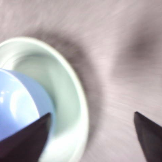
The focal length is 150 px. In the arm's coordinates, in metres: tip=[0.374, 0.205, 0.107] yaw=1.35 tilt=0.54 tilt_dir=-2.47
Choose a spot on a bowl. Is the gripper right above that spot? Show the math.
Bowl: at (2, 104)
Spot straight below the gripper: (118, 101)
Error right in the image ~ -0.177 m
Error up in the image ~ -0.014 m
Image right, in the arm's axes = (cos(yaw), sin(yaw)) = (cos(1.35), sin(1.35)) = (0.219, 0.976)
Image up, in the arm's axes = (-sin(yaw), cos(yaw)) = (-0.976, 0.219)
Move = error right * image right + error up * image up = -0.177 * (0.219, 0.976) + (-0.014) * (-0.976, 0.219) = (-0.025, -0.176) m
Goal = tip + move = (0.374, 0.205) + (-0.025, -0.176) = (0.349, 0.029) m
Distance to move = sqrt((-0.025)**2 + (-0.176)**2) = 0.178 m
Lined up (within 0.02 m)? 0.178 >= 0.02, so no
